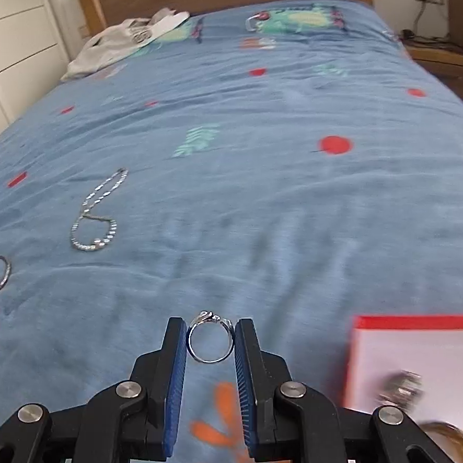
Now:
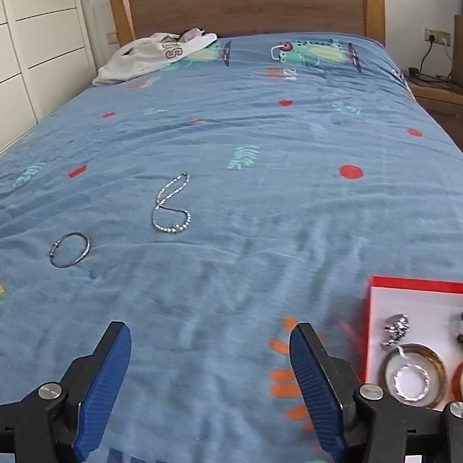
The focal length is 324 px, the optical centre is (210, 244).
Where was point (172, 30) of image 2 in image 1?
[143, 14]
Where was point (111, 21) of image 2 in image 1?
[80, 13]
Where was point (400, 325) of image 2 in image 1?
[405, 392]
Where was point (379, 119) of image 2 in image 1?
[372, 80]
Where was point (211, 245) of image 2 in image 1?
[134, 267]
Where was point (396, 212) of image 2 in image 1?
[401, 197]
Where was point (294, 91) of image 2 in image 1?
[270, 59]
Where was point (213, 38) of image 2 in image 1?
[185, 16]
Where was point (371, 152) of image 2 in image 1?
[363, 118]
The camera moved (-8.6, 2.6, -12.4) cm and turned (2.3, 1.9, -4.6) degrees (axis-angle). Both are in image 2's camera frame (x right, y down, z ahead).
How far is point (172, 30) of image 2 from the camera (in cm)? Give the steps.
Match in image 1: (143, 14)
Lens distortion: too large to triangulate
Estimated depth ≈ 157.9 cm
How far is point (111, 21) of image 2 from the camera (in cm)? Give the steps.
Match in image 1: (80, 13)
Lens distortion: too large to triangulate
Estimated depth ≈ 164.7 cm
